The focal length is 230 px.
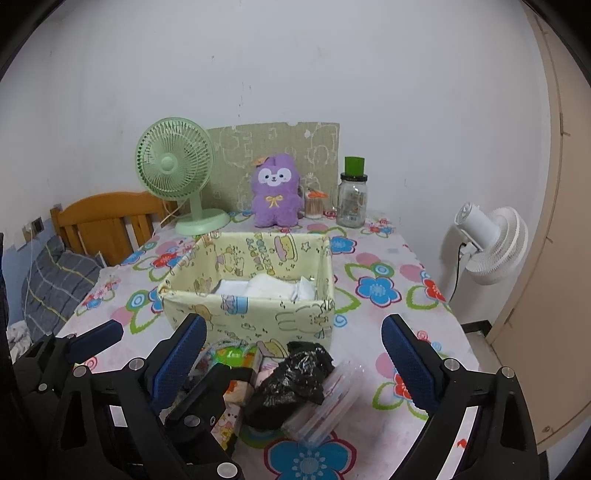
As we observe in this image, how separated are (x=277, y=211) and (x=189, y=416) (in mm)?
554

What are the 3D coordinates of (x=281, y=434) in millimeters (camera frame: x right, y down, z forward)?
(-12, 183, 176)

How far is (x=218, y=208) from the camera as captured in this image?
2.334 ft

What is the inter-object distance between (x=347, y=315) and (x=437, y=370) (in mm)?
268

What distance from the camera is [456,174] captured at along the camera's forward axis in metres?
0.63

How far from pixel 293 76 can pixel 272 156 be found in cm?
26.9

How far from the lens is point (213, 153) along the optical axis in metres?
0.48

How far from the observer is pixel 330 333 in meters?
0.23

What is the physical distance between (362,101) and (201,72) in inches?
20.48

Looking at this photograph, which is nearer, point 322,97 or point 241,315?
point 241,315

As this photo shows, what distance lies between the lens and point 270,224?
614 millimetres

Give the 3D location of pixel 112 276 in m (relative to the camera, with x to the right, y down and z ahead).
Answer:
(-0.432, 0.056, 0.414)

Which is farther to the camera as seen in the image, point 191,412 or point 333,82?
point 333,82

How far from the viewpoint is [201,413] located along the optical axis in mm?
78

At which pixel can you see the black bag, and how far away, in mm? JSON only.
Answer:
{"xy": [292, 388], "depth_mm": 186}

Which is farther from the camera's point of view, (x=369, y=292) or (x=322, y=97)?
(x=322, y=97)

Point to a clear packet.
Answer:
(332,403)

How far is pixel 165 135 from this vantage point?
0.42 meters

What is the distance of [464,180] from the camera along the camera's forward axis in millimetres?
631
